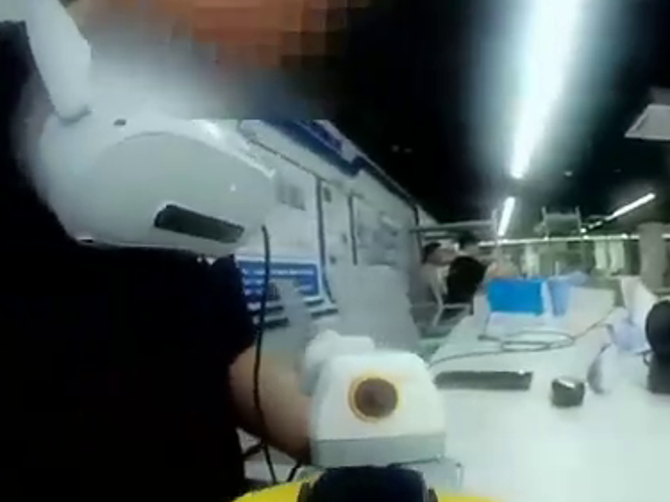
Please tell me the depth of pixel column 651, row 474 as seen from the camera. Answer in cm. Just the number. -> 19.1
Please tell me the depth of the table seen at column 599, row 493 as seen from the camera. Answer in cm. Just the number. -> 19.5
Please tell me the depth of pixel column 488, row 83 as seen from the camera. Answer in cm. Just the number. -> 283.7
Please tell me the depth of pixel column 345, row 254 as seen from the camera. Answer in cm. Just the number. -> 336.0
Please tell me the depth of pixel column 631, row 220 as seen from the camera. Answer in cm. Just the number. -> 400.5
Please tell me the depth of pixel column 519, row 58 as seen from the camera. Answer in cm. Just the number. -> 239.2
